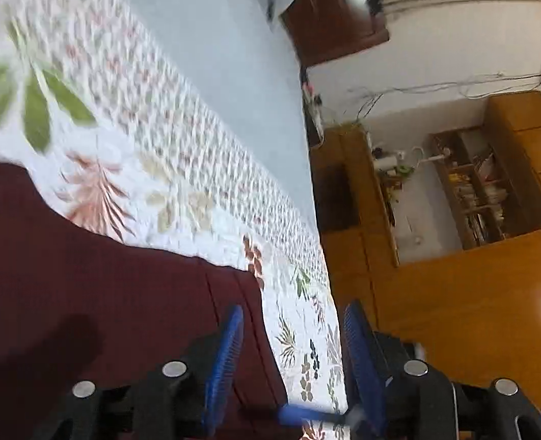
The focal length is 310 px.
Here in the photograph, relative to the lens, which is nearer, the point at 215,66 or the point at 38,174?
the point at 38,174

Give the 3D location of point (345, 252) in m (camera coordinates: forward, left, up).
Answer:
(2.005, -0.492, -0.213)

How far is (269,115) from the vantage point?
2.561 ft

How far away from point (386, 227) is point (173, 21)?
6.099 ft

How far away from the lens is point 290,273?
613 millimetres

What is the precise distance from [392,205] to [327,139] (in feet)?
2.80

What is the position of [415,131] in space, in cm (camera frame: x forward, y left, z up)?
(252.3, -129.0, 80.5)

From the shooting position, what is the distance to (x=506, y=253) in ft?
5.12

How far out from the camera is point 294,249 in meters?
0.68

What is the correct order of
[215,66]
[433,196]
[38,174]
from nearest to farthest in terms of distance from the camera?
1. [38,174]
2. [215,66]
3. [433,196]

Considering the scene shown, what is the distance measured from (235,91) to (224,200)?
0.888ft

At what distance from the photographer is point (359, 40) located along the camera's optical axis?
163.0cm

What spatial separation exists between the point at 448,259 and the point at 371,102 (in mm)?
1312

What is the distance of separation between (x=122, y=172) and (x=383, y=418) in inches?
10.70

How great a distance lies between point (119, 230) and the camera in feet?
0.79

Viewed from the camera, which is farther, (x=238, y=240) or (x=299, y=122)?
(x=299, y=122)

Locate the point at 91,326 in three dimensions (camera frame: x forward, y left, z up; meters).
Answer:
(0.181, 0.124, -0.071)

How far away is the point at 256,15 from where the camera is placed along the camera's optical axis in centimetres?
87.7

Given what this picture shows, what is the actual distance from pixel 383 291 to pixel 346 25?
161.8 centimetres

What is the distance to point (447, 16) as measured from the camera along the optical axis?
145.0cm

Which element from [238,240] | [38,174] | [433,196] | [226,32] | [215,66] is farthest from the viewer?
[433,196]

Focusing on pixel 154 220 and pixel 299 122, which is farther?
pixel 299 122

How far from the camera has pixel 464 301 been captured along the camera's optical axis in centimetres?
155.4
